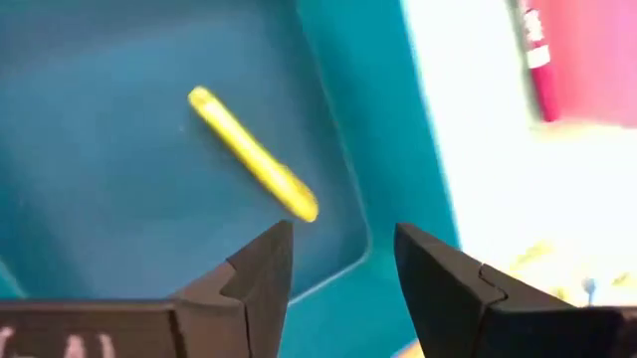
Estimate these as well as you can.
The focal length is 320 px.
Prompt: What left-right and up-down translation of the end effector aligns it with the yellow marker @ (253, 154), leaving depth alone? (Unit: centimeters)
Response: 4.2 centimetres left / 1.5 centimetres up

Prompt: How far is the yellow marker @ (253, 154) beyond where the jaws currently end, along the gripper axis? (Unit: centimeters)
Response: 5.4 centimetres

